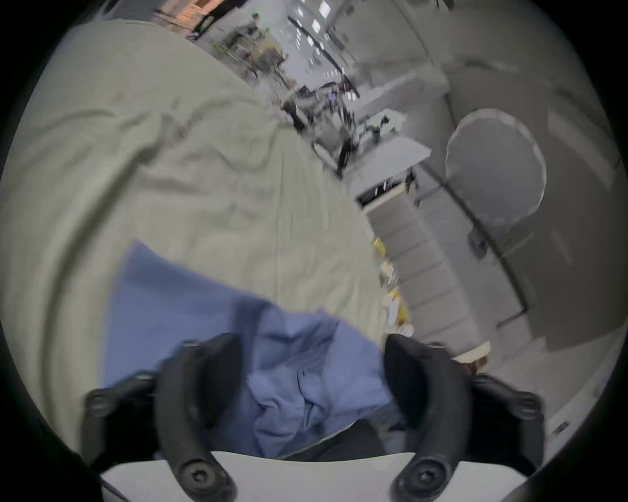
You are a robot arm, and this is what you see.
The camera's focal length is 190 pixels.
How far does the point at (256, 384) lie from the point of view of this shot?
Roughly 139 mm.
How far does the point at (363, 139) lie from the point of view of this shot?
Roughly 2450 mm.
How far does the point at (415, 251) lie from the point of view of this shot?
Roughly 983 mm.
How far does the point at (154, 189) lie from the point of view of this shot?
Roughly 138 mm.
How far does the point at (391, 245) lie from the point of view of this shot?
Roughly 1098 mm.
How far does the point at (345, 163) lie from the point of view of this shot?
Roughly 2881 mm.
